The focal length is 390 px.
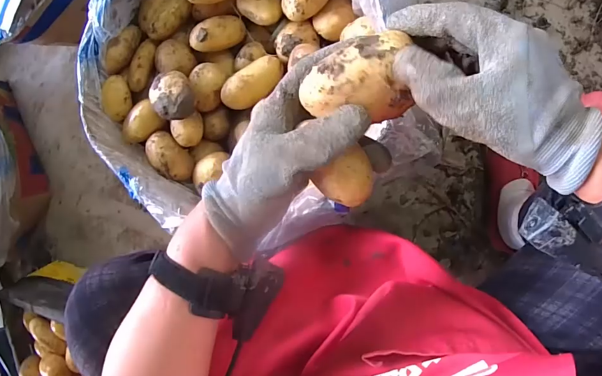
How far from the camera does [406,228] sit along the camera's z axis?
2.257 ft

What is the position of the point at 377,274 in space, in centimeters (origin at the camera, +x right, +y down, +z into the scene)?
(9.4, 10.8, 47.4)

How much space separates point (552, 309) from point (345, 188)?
0.245 metres

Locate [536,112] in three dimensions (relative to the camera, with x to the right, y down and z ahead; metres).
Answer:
(0.122, -0.046, 0.182)

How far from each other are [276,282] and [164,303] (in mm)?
97

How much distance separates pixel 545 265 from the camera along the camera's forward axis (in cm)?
33.1

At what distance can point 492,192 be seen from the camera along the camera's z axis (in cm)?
64.5

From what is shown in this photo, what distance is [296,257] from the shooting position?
0.448 m

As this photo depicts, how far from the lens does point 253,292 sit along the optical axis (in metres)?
0.317

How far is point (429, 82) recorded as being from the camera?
20.3 centimetres

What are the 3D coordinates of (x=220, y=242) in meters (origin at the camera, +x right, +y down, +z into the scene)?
(-0.059, 0.037, 0.280)

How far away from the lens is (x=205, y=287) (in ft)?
0.913

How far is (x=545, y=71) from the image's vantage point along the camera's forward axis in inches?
7.12

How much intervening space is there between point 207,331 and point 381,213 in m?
0.462

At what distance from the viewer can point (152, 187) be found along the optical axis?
49.8cm
